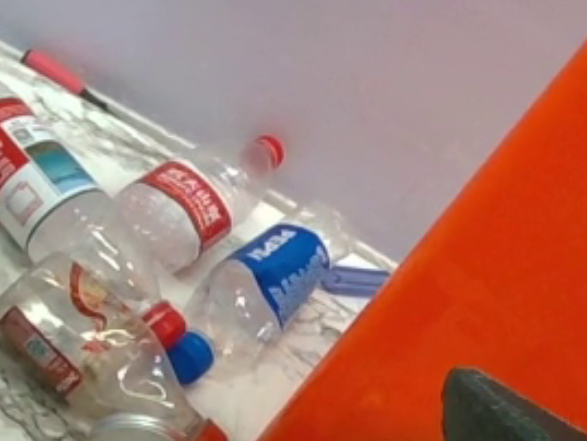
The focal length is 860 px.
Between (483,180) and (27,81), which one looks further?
(27,81)

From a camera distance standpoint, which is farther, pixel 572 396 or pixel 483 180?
pixel 483 180

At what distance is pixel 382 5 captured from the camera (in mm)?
694

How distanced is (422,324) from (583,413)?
0.088 meters

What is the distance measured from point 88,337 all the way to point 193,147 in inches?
12.99

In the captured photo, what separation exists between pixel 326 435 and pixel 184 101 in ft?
1.261

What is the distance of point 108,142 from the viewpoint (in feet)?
2.260

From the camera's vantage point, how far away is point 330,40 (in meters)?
0.712

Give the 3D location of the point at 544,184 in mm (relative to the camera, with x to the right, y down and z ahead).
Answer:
(103, -14, 364)

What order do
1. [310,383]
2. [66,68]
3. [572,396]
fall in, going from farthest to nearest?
[66,68], [310,383], [572,396]

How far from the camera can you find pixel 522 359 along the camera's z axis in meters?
0.368

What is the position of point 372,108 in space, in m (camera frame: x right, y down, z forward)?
(0.065, -0.094, 0.741)

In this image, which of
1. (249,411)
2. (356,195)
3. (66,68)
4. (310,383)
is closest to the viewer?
(310,383)

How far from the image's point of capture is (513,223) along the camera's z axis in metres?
0.374

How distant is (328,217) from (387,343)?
1.214 ft

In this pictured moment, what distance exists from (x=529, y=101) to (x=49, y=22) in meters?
0.405

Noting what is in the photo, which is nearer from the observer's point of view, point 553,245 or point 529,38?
point 553,245

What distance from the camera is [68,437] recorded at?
0.461m

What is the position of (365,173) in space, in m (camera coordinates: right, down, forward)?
(0.063, -0.041, 0.775)

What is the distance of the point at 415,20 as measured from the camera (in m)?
0.699

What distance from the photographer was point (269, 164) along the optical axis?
0.753 m

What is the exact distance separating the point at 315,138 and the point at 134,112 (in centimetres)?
16.1

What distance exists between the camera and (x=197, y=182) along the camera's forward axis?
2.044 ft
